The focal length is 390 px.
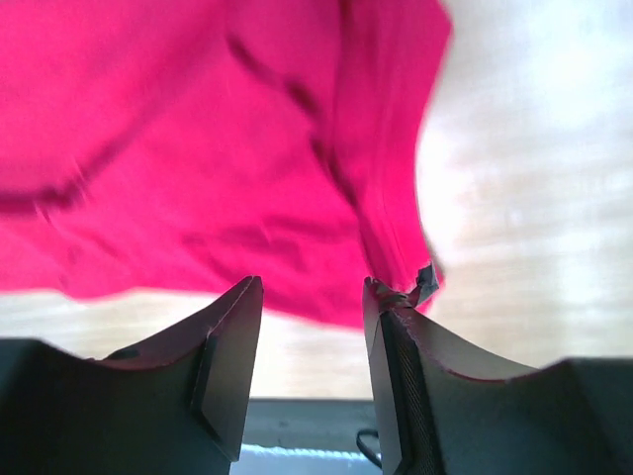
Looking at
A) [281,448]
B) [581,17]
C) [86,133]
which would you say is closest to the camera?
[581,17]

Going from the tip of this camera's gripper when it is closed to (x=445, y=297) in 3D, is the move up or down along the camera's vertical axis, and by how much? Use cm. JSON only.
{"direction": "down", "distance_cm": 2.2}

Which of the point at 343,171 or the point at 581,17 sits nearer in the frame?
the point at 581,17

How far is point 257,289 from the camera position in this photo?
13.7 cm

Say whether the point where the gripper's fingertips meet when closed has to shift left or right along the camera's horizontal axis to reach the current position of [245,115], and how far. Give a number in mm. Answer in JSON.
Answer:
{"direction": "left", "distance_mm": 34}

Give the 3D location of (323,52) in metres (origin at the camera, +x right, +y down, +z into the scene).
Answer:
(0.003, -0.081, 0.170)

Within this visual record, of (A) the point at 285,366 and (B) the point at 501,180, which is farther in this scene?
(A) the point at 285,366

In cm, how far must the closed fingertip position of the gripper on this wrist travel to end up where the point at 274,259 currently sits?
11.5

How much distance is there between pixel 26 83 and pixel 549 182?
0.925ft

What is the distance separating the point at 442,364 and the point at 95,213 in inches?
10.85

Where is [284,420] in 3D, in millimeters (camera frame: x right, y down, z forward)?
(-38, 206, 434)

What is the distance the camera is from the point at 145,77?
0.629ft

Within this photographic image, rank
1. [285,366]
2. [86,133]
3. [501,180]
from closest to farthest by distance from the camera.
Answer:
[501,180]
[86,133]
[285,366]

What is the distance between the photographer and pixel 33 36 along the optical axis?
19.4cm

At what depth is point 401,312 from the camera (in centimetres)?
10.4

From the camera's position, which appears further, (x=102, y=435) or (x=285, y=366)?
(x=285, y=366)

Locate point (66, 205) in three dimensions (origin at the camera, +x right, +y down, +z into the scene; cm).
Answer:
(-17.8, -2.3, 27.2)

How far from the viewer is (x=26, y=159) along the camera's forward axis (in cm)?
25.1

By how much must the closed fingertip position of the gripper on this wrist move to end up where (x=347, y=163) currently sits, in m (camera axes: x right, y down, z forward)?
(0.018, -0.056, 0.054)

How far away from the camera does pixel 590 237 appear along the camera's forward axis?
202 mm

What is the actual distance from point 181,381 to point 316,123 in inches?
6.00

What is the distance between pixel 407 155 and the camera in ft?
0.64

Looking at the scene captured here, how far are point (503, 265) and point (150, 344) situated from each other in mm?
206

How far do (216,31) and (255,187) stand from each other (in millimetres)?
83

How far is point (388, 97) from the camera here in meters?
0.18

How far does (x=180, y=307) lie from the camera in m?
0.33

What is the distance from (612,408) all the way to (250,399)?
0.44m
